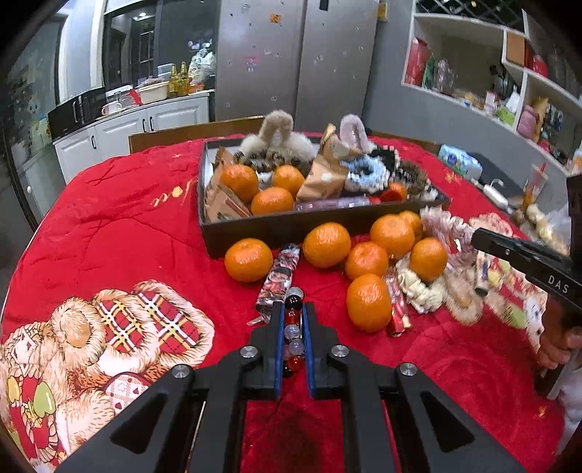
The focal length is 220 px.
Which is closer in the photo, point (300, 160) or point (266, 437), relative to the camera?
point (266, 437)

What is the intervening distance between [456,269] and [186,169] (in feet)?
1.321

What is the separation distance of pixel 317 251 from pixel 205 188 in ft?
0.482

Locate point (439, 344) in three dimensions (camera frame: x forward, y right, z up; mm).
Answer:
(144, 124, -78)

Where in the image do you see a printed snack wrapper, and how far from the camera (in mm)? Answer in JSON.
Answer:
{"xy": [278, 278], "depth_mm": 165}

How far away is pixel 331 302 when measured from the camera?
17.0 cm

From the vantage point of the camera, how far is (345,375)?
7.0 cm

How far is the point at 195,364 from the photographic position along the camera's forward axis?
0.399 feet

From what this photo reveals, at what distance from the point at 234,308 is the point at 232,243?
0.182 ft

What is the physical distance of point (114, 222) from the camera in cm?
20.9

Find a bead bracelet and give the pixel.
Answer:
(293, 329)

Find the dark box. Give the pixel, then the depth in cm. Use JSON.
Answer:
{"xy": [291, 227], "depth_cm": 19.0}

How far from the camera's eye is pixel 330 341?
89 mm

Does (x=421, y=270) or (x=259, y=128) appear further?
(x=259, y=128)

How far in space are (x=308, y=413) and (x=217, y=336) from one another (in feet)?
0.260

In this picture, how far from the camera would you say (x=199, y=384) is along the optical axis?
0.064 meters

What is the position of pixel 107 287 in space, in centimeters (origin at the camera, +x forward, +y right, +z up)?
(14.7, -16.6, -3.3)

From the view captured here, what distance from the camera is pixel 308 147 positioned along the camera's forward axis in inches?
10.75

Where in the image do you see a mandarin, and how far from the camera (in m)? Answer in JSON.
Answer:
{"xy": [248, 259], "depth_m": 0.162}

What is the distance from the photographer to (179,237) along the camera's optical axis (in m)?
0.201

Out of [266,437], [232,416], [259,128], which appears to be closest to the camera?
[232,416]
